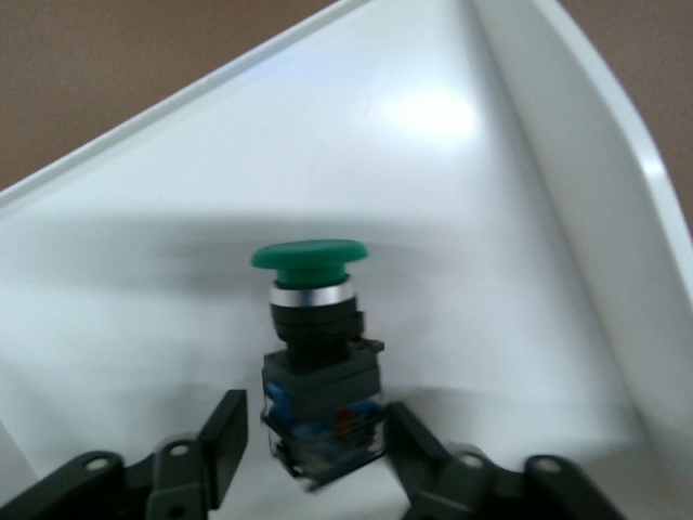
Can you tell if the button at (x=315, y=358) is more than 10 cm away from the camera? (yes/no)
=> yes
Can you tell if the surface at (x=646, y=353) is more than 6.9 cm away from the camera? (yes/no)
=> yes
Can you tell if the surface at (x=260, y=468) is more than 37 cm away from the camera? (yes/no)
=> no
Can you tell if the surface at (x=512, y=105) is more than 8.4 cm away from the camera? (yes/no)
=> yes
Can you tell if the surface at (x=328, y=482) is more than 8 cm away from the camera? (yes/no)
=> yes
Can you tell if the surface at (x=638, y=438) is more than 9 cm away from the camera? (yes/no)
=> yes
